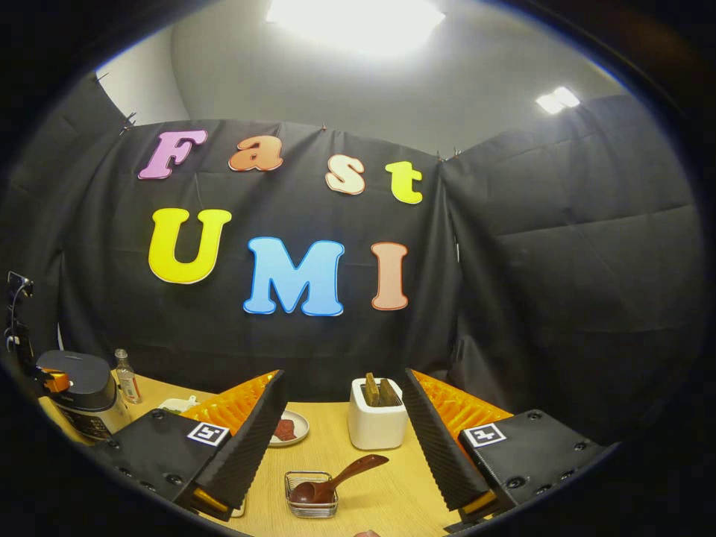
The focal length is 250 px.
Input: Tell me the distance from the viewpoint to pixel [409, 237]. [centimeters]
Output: 107.9 centimetres
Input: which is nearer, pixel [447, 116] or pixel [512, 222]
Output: pixel [512, 222]
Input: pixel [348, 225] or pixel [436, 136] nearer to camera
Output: pixel [348, 225]
